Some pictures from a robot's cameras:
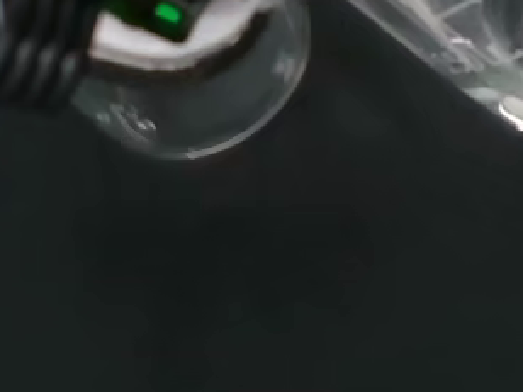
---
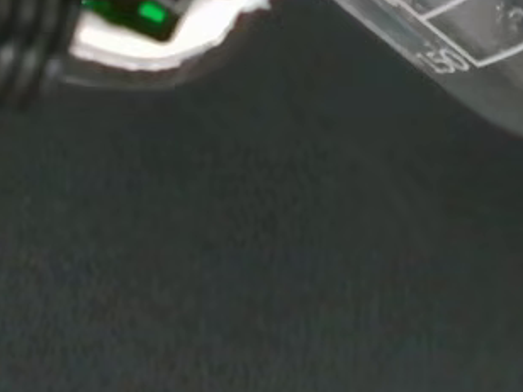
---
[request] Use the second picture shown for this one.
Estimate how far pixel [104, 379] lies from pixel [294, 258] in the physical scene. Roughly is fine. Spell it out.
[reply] seven centimetres
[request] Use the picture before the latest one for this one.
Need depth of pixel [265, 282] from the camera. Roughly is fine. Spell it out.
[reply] twenty-four centimetres
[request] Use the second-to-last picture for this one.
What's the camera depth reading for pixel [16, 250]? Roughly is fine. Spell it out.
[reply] twenty-seven centimetres
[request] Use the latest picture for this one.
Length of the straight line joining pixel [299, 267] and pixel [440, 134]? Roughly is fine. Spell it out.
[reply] six centimetres
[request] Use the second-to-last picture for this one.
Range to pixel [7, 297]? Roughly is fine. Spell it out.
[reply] twenty-six centimetres
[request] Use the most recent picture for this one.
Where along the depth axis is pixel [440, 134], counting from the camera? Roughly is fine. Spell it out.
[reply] thirty-three centimetres
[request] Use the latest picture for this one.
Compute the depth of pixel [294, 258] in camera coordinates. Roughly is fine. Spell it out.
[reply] thirty-one centimetres
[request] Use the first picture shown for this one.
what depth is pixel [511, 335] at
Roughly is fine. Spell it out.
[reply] twenty-three centimetres
